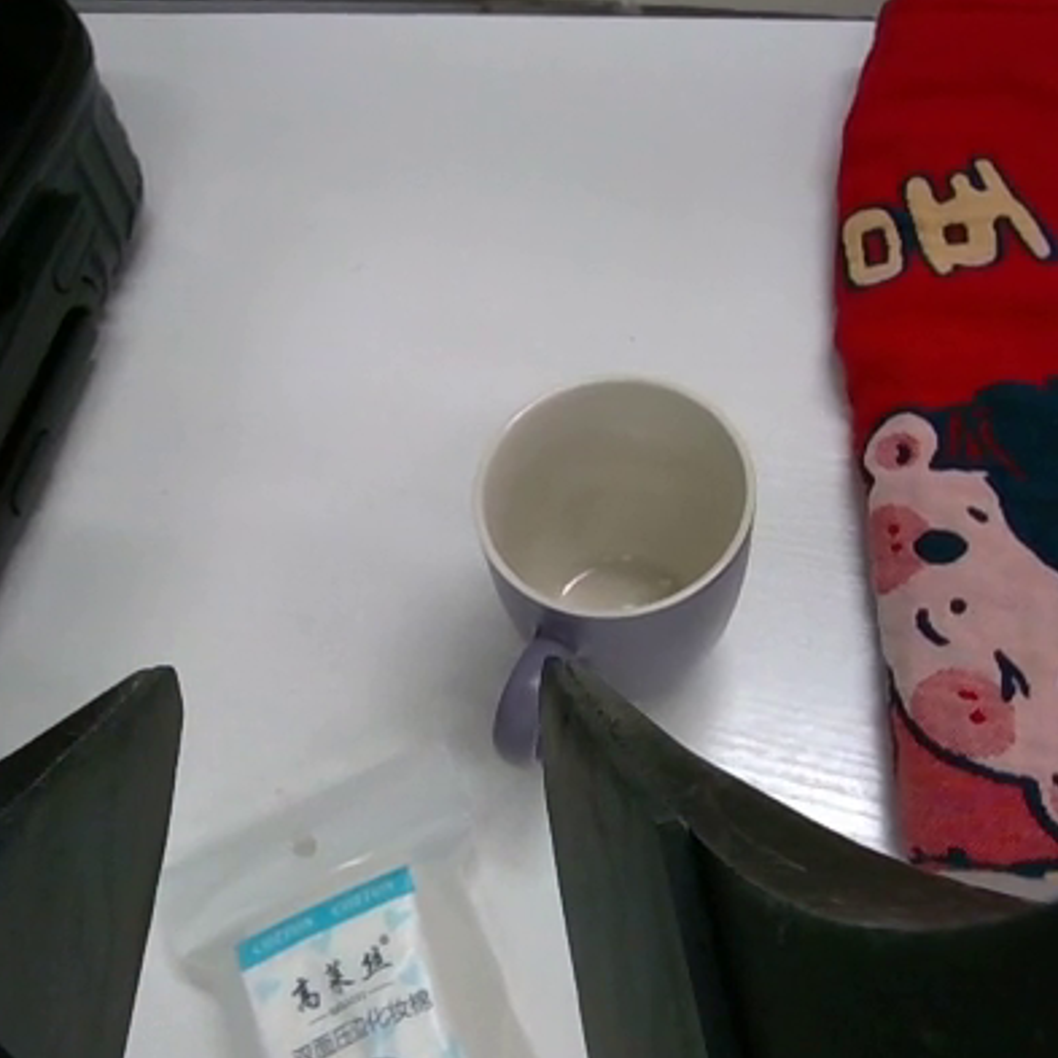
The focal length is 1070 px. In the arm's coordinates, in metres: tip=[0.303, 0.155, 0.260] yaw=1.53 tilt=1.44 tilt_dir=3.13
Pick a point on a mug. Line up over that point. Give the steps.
Mug: pixel (615, 494)
Going straight down, the gripper lands at: (540, 987)
Gap right in the image ~ 0.043 m
Gap up in the image ~ 0.144 m
Image right, in the arm's axes = (cos(yaw), sin(yaw)) = (cos(1.53), sin(1.53)) = (0.041, 0.999)
Image up, in the arm's axes = (-sin(yaw), cos(yaw)) = (-0.999, 0.041)
Move = gap right * image right + gap up * image up = 0.043 * (0.041, 0.999) + 0.144 * (-0.999, 0.041) = (-0.142, 0.049) m
Target = tip + move = (0.303, 0.155) + (-0.142, 0.049) = (0.161, 0.204) m
Length of the move = sqrt((-0.142)**2 + 0.049**2) = 0.150 m
Lined up before the move (within 0.02 m)? 0.150 >= 0.02, so no
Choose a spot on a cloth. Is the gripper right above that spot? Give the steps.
Cloth: pixel (1045, 297)
Going straight down, the gripper lands at: (540, 987)
Gap right in the image ~ 0.208 m
Gap up in the image ~ 0.221 m
Image right, in the arm's axes = (cos(yaw), sin(yaw)) = (cos(1.53), sin(1.53)) = (0.041, 0.999)
Image up, in the arm's axes = (-sin(yaw), cos(yaw)) = (-0.999, 0.041)
Move = gap right * image right + gap up * image up = 0.208 * (0.041, 0.999) + 0.221 * (-0.999, 0.041) = (-0.212, 0.217) m
Target = tip + move = (0.303, 0.155) + (-0.212, 0.217) = (0.091, 0.372) m
Length of the move = sqrt((-0.212)**2 + 0.217**2) = 0.303 m
Lined up (within 0.02 m)? 0.303 >= 0.02, so no
